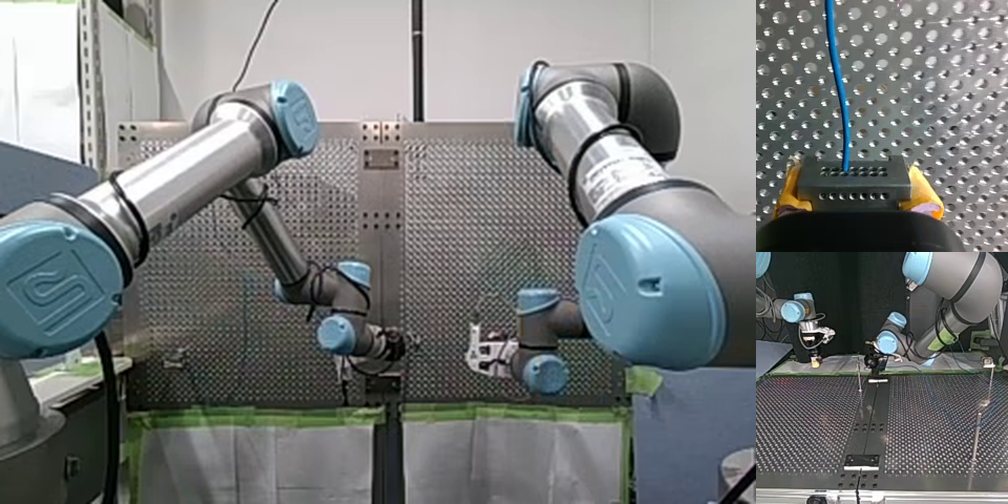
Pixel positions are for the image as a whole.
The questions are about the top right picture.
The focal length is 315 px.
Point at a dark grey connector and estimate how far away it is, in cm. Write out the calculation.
Location: (854, 177)
Edges: (797, 185), (909, 182)
Size in the image = sqrt((909 - 797)^2 + (185 - 182)^2) = 112 px
Actual size ≈ 4.1 cm
Depth = focal length * actual size / size in the image = 315 * 4.1 / 112 = 11.5 cm
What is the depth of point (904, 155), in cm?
29.1
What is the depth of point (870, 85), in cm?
26.7
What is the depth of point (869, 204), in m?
0.12
